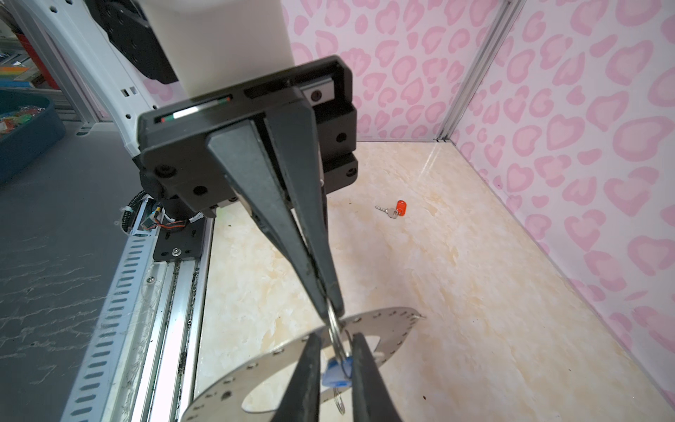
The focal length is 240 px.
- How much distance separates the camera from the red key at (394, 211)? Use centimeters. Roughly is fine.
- It's about 55 centimeters away.
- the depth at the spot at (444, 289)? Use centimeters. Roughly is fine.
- It's roughly 44 centimeters from the lens.
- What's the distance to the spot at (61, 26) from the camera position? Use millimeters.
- Depth: 259 millimeters.
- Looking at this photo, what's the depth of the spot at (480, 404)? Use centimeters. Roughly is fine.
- Maybe 34 centimeters.
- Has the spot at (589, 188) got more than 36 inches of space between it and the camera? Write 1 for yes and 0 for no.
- 0
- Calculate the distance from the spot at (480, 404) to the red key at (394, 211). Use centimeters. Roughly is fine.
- I'd say 34 centimeters.
